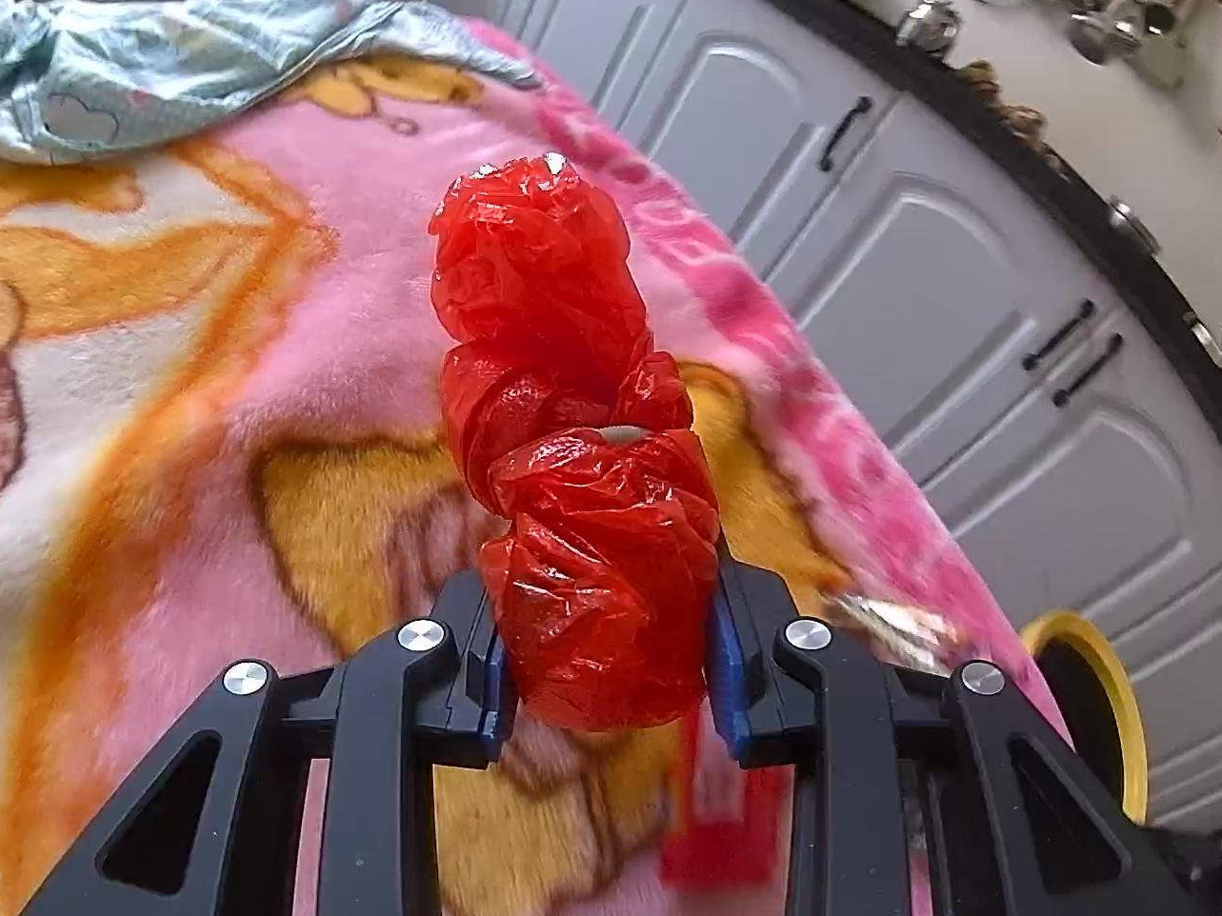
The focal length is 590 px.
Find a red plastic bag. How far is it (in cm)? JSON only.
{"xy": [604, 570], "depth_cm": 8.1}
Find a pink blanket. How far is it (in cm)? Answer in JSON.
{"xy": [143, 446], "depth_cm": 13.5}
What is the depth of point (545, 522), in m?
0.09
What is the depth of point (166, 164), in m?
0.21
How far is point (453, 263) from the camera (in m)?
0.12
